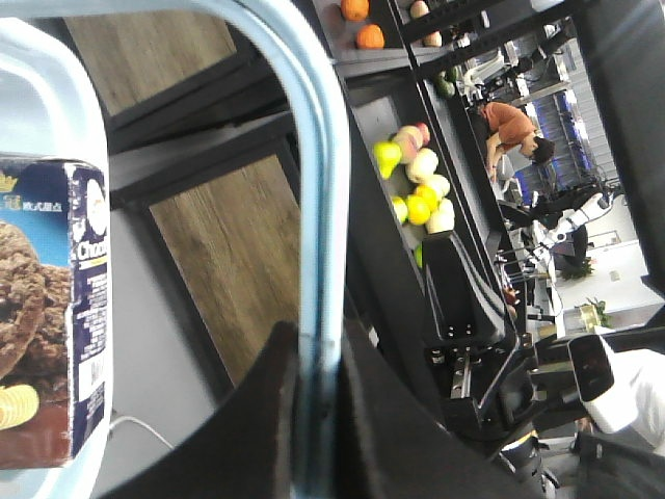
Operator: Tell me how far into the scene the surface at (x=175, y=228) sits, measured from the camera. Answer in m. Leave out the unit.
Robot: 1.289
Operator: How far is the surface at (x=314, y=280) from me, looking through this camera, in m? Leave out the unit.
Robot: 0.096
Operator: closest to cam between the surface at (x=83, y=288) and the surface at (x=462, y=200)?
Robot: surface at (x=83, y=288)
